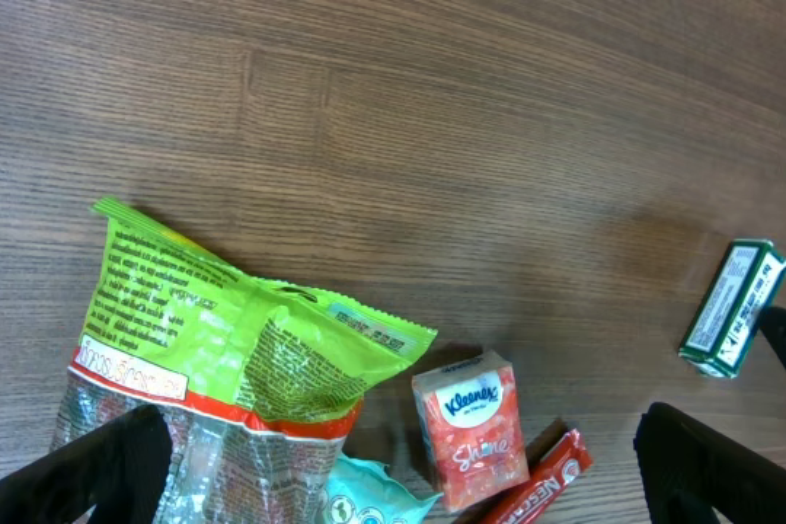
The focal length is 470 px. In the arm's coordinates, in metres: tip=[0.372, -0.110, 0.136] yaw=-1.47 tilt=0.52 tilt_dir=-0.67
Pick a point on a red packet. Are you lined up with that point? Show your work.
Red packet: at (465, 392)
Where the gripper would land: (307, 321)
Gap right in the picture ≈ 0.083 m
Gap up in the picture ≈ -0.046 m
Picture right, in the arm's axes = (cos(yaw), sin(yaw)) = (cos(-1.47), sin(-1.47)) = (0.101, -0.995)
Picture up, in the arm's axes = (-sin(yaw), cos(yaw)) = (0.995, 0.101)
Move = gap right × picture right + gap up × picture up = 0.083 × (0.101, -0.995) + (-0.046) × (0.995, 0.101) = (-0.037, -0.087) m
Target = tip + move = (0.372, -0.110) + (-0.037, -0.087) = (0.335, -0.197) m
Length of the move = √((-0.037)² + (-0.087)²) = 0.095 m
Lined up (within 0.02 m)? 0.095 ≥ 0.02, so no
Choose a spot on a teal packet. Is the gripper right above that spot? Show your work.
Teal packet: at (367, 499)
Where the gripper would land: (307, 321)
Gap right in the picture ≈ 0.032 m
Gap up in the picture ≈ -0.095 m
Picture right, in the arm's axes = (cos(yaw), sin(yaw)) = (cos(-1.47), sin(-1.47)) = (0.101, -0.995)
Picture up, in the arm's axes = (-sin(yaw), cos(yaw)) = (0.995, 0.101)
Move = gap right × picture right + gap up × picture up = 0.032 × (0.101, -0.995) + (-0.095) × (0.995, 0.101) = (-0.091, -0.041) m
Target = tip + move = (0.372, -0.110) + (-0.091, -0.041) = (0.281, -0.151) m
Length of the move = √((-0.091)² + (-0.041)²) = 0.100 m
Lined up (within 0.02 m)? 0.100 ≥ 0.02, so no
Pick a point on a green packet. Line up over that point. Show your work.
Green packet: at (261, 351)
Where the gripper would land: (307, 321)
Gap right in the picture ≈ -0.019 m
Gap up in the picture ≈ -0.010 m
Picture right, in the arm's axes = (cos(yaw), sin(yaw)) = (cos(-1.47), sin(-1.47)) = (0.101, -0.995)
Picture up, in the arm's axes = (-sin(yaw), cos(yaw)) = (0.995, 0.101)
Move = gap right × picture right + gap up × picture up = -0.019 × (0.101, -0.995) + (-0.010) × (0.995, 0.101) = (-0.012, 0.018) m
Target = tip + move = (0.372, -0.110) + (-0.012, 0.018) = (0.360, -0.092) m
Length of the move = √((-0.012)² + 0.018²) = 0.022 m
Lined up already (within 0.02 m)? 0.022 ≥ 0.02, so no
